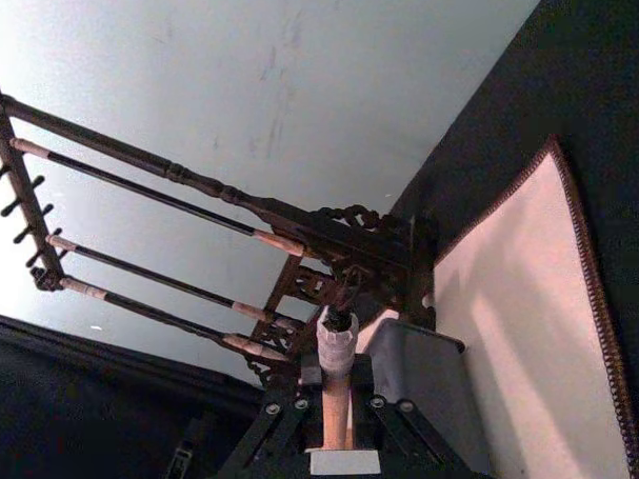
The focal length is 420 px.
point (174, 45) depth from viewpoint: 390 mm
nearer to lens (the pale end cap at (337, 348) / point (217, 61)): the pale end cap at (337, 348)
depth to point (239, 296): 759 mm
spatial distance point (217, 61) to point (174, 45): 43 mm
point (531, 290) observed depth: 200 mm
